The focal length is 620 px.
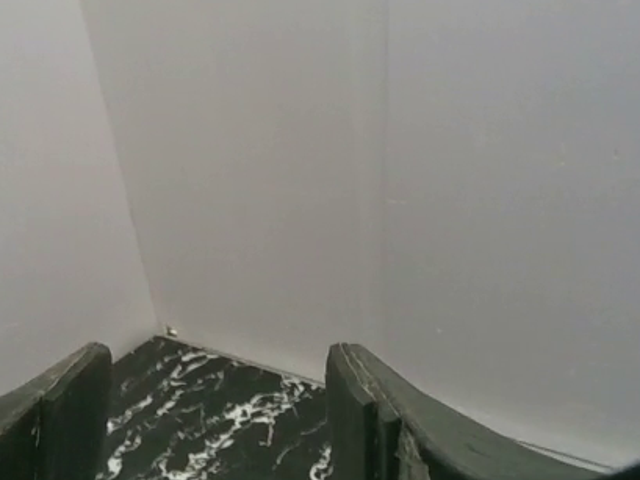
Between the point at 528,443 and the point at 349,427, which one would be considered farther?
the point at 528,443

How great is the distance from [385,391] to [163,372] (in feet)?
2.50

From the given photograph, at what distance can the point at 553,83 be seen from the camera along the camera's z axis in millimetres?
540

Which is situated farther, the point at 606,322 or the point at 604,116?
the point at 606,322

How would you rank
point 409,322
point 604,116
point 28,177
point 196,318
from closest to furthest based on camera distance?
point 604,116
point 409,322
point 28,177
point 196,318

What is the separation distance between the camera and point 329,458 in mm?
632

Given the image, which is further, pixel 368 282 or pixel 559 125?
pixel 368 282

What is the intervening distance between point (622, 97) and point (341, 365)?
1.545ft

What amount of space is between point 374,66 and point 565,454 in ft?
1.41

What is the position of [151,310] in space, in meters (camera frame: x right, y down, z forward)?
(-0.266, 0.111, 0.943)

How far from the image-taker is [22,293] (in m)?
0.75

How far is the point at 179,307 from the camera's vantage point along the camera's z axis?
91.0 centimetres

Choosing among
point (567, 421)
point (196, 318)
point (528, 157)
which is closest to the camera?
point (528, 157)

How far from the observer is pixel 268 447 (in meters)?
0.65

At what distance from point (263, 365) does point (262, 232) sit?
182 mm

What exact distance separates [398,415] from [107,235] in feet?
2.71

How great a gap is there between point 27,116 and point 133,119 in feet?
0.46

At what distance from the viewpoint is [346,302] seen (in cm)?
73.6

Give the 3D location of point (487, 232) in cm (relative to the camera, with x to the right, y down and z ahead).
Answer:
(15.9, -0.6, 61.4)

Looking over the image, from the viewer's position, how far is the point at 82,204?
0.82 meters

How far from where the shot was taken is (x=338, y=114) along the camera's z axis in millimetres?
658

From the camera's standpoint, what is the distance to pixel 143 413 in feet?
2.40

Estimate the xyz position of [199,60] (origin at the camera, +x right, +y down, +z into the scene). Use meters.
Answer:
(-0.143, -0.212, 0.731)
